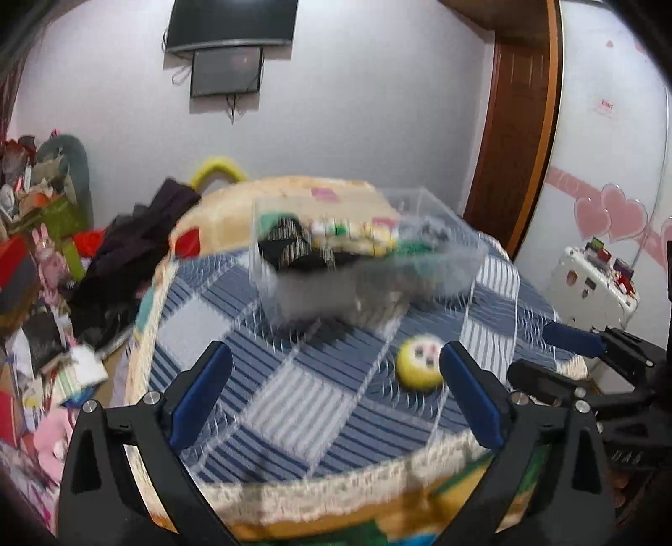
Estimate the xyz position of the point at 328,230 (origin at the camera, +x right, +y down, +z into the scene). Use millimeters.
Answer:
(-7, -35, 217)

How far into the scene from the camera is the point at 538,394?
89mm

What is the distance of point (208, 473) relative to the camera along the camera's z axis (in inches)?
5.19

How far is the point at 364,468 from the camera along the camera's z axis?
0.153 metres

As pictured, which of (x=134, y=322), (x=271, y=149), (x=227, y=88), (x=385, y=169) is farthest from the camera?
(x=385, y=169)

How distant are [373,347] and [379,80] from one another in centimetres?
177.1

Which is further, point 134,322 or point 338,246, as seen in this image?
point 134,322

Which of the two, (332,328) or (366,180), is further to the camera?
(366,180)

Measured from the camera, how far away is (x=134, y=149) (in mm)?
1041

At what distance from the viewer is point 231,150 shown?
1.330 m

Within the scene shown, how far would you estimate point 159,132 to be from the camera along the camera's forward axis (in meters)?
1.069

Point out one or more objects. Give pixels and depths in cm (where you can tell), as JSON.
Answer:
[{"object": "desk", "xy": [294, 403], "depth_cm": 19.6}, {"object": "clear plastic box", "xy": [361, 268]}]

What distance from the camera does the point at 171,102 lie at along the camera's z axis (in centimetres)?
100.3

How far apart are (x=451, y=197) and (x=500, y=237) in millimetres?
613

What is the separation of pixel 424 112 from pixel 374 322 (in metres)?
1.940

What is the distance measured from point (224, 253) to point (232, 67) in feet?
4.311

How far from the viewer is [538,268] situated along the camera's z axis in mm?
1089

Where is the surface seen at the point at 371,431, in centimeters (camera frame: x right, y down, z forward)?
(2.9, 13.0, 17.9)
